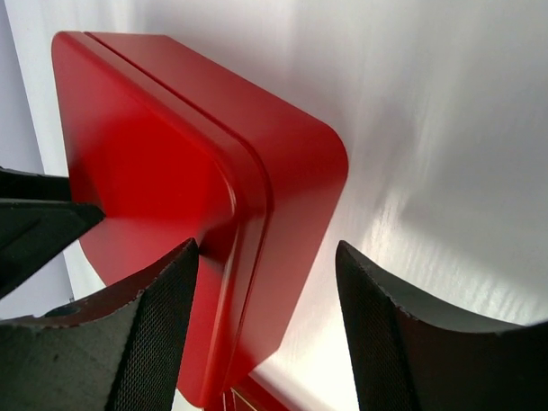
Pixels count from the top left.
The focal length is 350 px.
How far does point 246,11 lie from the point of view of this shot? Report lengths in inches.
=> I'd say 7.1 in.
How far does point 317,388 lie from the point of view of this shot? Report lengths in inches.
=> I'd say 9.1 in.
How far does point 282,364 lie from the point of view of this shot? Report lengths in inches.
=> I'd say 9.9 in.
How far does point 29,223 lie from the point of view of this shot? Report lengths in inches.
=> I'd say 8.2 in.
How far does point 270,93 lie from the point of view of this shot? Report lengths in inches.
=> I'd say 7.2 in.
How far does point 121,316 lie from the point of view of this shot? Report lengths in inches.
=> I'd say 2.8 in.
